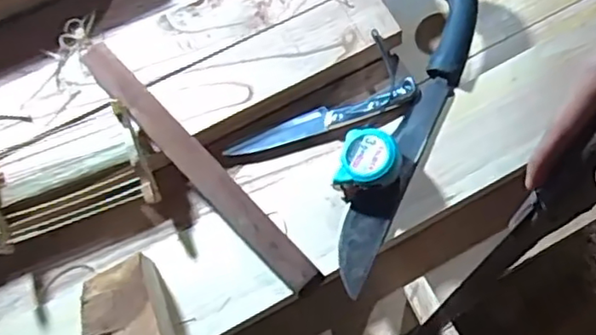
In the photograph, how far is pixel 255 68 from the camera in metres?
0.637

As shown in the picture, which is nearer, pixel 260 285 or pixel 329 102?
pixel 260 285

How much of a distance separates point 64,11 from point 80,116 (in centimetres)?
16.9

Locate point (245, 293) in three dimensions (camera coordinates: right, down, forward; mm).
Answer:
(-47, 116, 583)

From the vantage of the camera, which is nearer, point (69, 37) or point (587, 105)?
point (587, 105)

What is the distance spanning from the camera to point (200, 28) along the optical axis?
2.166 ft

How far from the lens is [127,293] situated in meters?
0.556

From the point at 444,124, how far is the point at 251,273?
23.6cm

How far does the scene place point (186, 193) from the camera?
0.634 m

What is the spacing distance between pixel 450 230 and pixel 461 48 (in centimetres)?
18.6

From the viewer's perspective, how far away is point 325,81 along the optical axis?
638mm

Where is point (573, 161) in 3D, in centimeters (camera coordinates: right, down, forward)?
(15.6, -0.3, 33.6)

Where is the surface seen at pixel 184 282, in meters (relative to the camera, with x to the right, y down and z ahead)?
(-0.104, 0.107, 0.596)

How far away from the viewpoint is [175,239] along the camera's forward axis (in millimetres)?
615

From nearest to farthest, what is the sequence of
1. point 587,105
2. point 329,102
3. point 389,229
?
point 587,105 < point 389,229 < point 329,102

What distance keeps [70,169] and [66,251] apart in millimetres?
82

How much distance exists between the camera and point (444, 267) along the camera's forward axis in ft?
1.954

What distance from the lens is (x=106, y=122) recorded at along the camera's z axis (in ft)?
2.004

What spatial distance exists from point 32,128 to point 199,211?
185mm

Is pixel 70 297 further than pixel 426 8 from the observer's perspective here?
No

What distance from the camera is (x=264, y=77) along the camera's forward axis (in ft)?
2.068

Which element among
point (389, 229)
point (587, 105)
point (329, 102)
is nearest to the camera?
point (587, 105)
